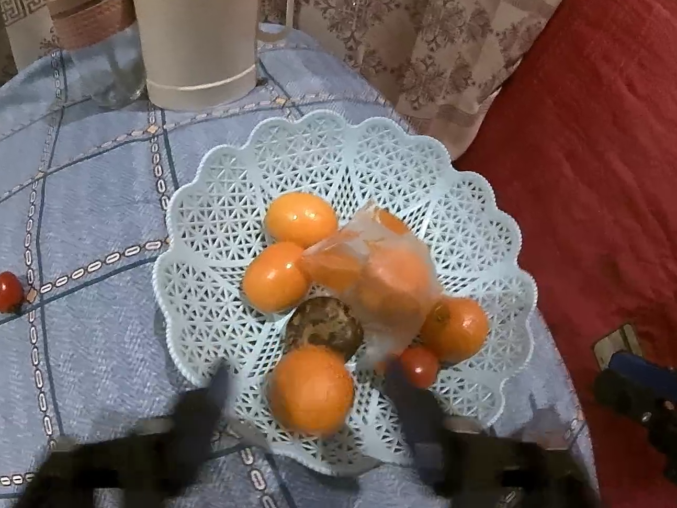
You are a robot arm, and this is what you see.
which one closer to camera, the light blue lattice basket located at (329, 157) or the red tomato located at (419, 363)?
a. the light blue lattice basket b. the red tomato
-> b. the red tomato
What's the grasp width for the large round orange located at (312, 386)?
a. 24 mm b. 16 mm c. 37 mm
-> c. 37 mm
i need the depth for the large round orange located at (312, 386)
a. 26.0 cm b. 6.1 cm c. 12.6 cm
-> c. 12.6 cm
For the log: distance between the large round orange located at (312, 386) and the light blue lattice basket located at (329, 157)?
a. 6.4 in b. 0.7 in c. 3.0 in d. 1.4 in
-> a. 6.4 in
